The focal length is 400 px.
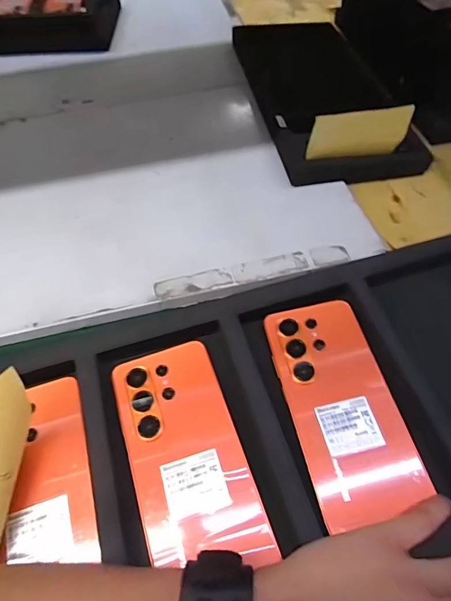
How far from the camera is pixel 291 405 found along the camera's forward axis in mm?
303

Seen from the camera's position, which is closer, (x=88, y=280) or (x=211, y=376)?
(x=211, y=376)

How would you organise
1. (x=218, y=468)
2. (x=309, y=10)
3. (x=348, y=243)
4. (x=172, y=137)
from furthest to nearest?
1. (x=309, y=10)
2. (x=172, y=137)
3. (x=348, y=243)
4. (x=218, y=468)

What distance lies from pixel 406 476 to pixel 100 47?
1.002 m

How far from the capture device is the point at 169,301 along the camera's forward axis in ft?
1.687

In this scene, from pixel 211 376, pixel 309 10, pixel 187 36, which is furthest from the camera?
pixel 309 10

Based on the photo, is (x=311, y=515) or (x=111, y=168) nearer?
(x=311, y=515)

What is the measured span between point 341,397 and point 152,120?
638mm

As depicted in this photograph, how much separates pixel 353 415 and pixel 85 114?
729 mm

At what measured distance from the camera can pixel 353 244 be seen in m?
0.614

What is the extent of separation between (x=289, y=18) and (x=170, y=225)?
658 mm

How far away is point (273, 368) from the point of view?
1.053ft

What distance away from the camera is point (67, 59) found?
0.874 metres

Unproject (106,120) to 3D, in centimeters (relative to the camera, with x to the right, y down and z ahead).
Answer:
(-22.1, -33.5, 75.1)

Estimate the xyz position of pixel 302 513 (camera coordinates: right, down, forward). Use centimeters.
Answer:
(4.8, 13.2, 25.1)

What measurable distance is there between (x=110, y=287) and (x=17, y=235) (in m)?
0.178

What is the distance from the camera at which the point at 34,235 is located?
27.88 inches

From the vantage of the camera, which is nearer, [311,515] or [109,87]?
[311,515]

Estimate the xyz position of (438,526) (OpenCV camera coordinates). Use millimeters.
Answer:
(124, 132, 236)

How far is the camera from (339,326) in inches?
13.26

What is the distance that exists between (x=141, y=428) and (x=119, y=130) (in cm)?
62.4

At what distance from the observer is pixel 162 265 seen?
0.769 m

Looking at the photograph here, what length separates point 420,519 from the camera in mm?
234
